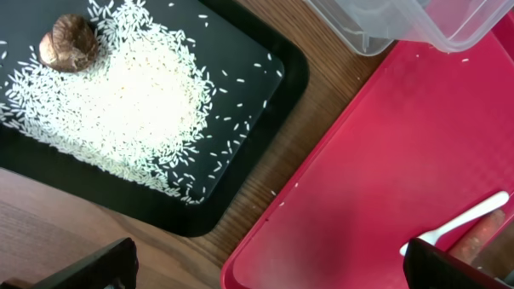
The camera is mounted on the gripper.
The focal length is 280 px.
### Is the white plastic spoon at (498,199) farther from the left or right edge of the photo?
A: left B: right
A

### Scanning sideways across the image, starting from which edge, left or right, would the white plastic spoon at (498,199) turn up later?
A: left B: right
A

